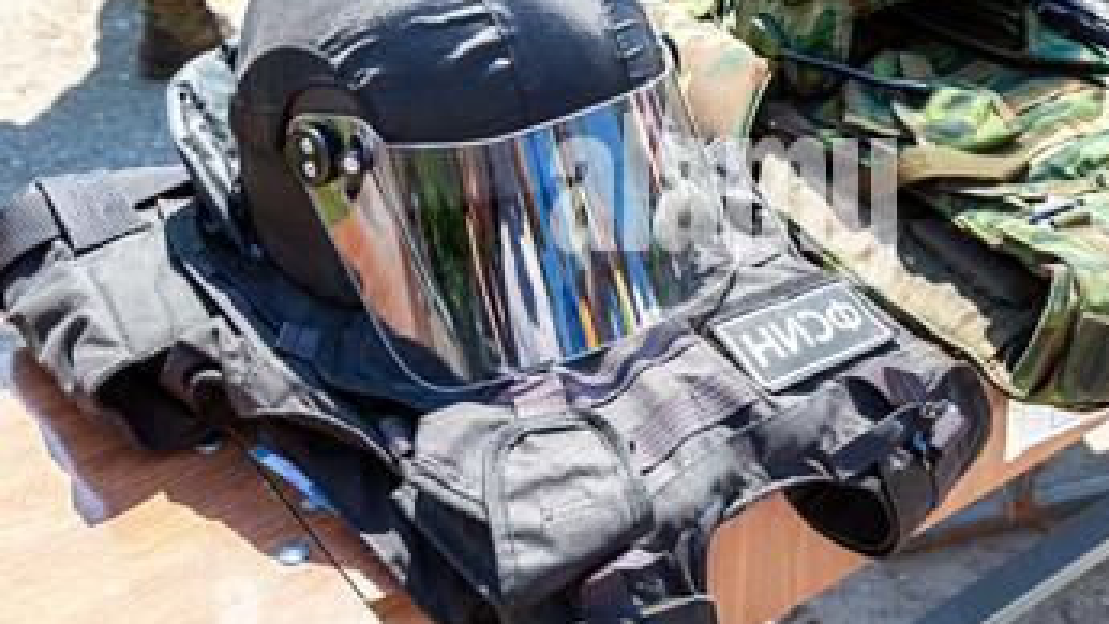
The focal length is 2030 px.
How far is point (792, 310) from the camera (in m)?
1.299
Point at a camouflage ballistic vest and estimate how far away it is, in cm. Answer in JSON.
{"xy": [1075, 210], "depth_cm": 137.4}
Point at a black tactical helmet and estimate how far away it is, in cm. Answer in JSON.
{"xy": [458, 127], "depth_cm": 120.9}
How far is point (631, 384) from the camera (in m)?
1.239
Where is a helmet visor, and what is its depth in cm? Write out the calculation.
Location: (522, 233)
Edge pixels: (335, 249), (721, 217)
Span in pixels = √((721 - 335)² + (249 - 217)²) = 387 px
True span ≈ 23.6 cm
Depth = focal length × true span / span in pixels = 2030 × 23.6 / 387 = 123.8 cm
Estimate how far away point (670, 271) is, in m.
1.299
